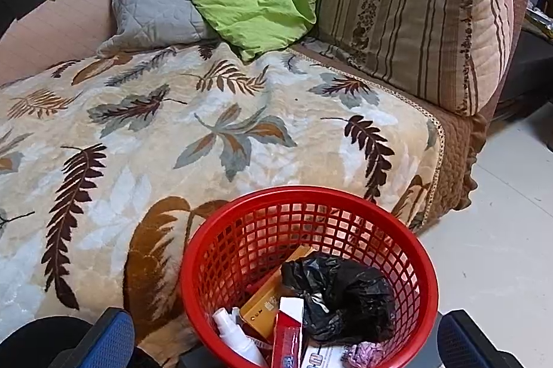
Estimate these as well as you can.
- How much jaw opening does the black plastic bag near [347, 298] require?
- Approximately 0.083 meters.
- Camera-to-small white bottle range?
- Roughly 0.324 meters.
